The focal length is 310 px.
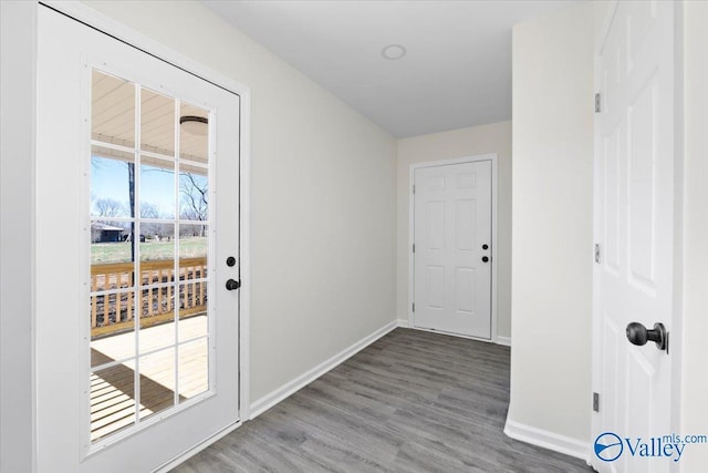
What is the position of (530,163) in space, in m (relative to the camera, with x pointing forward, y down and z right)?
(1.82, -0.43, 1.04)

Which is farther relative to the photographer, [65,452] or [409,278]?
[409,278]

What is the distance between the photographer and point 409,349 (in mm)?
3250

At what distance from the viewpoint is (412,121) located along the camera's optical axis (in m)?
3.45

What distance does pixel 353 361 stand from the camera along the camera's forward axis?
116 inches

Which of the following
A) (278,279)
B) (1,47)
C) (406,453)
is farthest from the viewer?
(278,279)

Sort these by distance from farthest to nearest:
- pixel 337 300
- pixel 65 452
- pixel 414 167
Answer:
pixel 414 167 > pixel 337 300 > pixel 65 452

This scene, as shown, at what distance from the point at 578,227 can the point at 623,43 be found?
2.90 feet

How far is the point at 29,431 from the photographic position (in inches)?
19.7

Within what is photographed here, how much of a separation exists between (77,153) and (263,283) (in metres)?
1.20

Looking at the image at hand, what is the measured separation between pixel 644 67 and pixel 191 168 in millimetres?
1930

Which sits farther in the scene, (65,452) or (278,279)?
(278,279)

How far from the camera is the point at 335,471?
158 centimetres

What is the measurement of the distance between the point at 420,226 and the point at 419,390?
81.4 inches

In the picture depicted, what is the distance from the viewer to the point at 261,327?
212 centimetres

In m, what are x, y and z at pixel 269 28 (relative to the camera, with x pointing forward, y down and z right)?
(1.94, -1.30, -0.53)

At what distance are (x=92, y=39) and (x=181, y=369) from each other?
160 cm

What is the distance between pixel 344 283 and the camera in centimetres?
304

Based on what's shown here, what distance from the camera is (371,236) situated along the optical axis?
3.51m

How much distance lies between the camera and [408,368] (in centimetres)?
279

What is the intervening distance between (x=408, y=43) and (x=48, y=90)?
1922 mm

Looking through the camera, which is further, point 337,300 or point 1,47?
point 337,300

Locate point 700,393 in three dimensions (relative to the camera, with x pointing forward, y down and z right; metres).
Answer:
(0.63, 0.32, 0.71)
